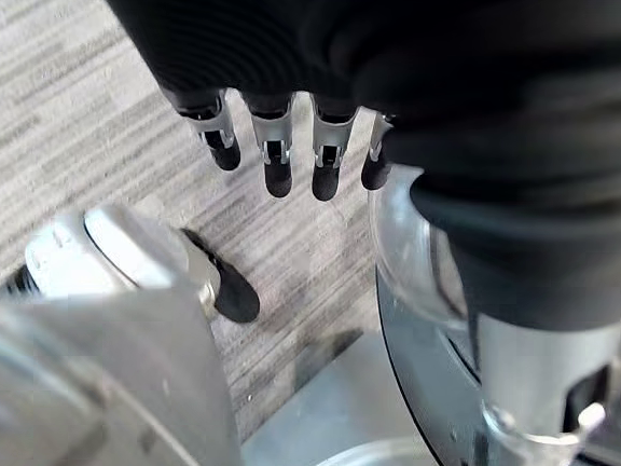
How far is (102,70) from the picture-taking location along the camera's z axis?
1.703 feet

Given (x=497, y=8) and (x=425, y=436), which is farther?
(x=425, y=436)

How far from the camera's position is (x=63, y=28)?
0.513 metres

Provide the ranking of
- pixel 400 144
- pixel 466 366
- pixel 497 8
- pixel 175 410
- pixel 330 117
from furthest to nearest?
pixel 466 366 > pixel 175 410 > pixel 330 117 > pixel 400 144 > pixel 497 8

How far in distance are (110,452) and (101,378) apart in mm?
30

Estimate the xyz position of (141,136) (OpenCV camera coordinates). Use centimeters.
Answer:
(-24.9, -14.2, 51.5)

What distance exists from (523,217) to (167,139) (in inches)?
21.51

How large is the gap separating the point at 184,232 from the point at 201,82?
17.71 inches

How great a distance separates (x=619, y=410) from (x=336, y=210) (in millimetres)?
439

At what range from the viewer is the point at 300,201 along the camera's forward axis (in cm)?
54.4

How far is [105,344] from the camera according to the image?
0.511ft

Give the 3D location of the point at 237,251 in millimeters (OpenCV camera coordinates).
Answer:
(-111, 30, 515)

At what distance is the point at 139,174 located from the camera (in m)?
0.504

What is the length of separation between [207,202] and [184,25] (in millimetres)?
468

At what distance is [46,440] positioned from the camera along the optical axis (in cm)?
11.2

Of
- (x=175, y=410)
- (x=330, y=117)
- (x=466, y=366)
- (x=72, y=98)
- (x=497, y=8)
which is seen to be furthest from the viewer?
(x=72, y=98)

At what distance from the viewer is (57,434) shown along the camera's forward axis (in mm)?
116

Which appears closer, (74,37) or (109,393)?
(109,393)

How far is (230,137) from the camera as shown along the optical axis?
0.159 metres

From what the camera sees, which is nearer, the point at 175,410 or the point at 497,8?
the point at 497,8

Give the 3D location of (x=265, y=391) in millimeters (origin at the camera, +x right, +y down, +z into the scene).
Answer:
(-69, 244, 506)

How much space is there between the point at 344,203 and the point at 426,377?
1.142ft

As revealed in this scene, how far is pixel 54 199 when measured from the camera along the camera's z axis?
47.8 cm
